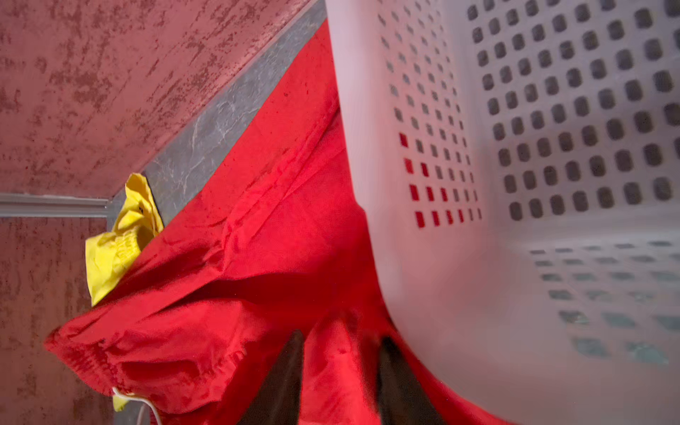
Quick one, camera's view: which side of the drawstring at (x=126, y=397) is closer to the gripper, right or left? Return JSON.
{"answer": "right"}
Suppose the planner mirrors the frame horizontally. Which side, right or left, holds the drawstring at (x=126, y=397)? Return JSON.
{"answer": "right"}
